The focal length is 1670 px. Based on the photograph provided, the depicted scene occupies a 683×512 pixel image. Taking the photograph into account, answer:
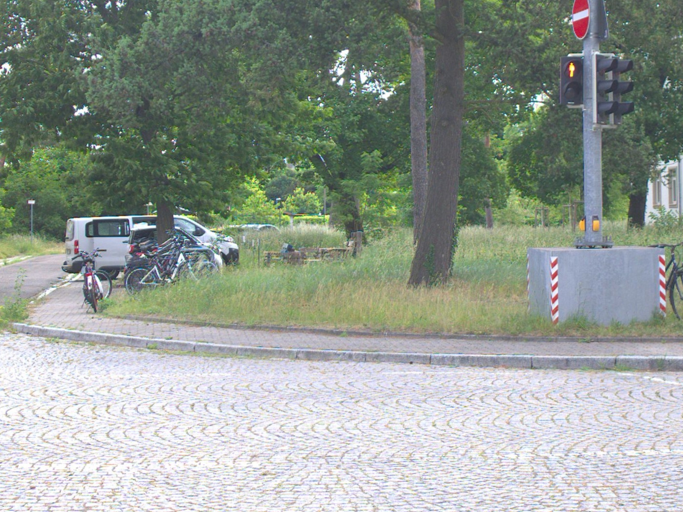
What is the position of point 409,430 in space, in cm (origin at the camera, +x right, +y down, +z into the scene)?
(48, 123, 1183)

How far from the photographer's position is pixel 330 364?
18009 mm

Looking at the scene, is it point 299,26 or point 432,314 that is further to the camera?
point 299,26

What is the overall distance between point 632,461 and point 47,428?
4.31 meters

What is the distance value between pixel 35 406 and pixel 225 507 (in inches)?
196

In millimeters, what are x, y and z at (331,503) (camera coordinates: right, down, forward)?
(-58, 1333, 9070)

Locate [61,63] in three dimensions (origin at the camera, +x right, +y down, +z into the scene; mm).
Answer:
(-6690, -4562, 39566)

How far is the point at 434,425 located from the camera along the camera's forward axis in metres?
12.2

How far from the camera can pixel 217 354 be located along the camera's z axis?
1999 cm

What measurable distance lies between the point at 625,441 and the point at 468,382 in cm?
400

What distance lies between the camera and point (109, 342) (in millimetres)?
21886

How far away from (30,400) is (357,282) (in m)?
14.3

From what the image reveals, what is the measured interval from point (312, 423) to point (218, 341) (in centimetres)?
872

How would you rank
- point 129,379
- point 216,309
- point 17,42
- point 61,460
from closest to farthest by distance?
1. point 61,460
2. point 129,379
3. point 216,309
4. point 17,42

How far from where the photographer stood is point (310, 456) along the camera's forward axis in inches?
422

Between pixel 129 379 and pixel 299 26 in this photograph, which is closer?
pixel 129 379

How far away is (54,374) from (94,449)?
18.8 feet

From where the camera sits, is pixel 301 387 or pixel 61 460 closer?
pixel 61 460

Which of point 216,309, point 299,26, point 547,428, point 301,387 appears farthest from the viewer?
point 299,26

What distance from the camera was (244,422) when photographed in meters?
12.3

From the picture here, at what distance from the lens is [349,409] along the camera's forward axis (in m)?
13.2

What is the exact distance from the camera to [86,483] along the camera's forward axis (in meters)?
9.78

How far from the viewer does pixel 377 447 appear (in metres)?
11.1
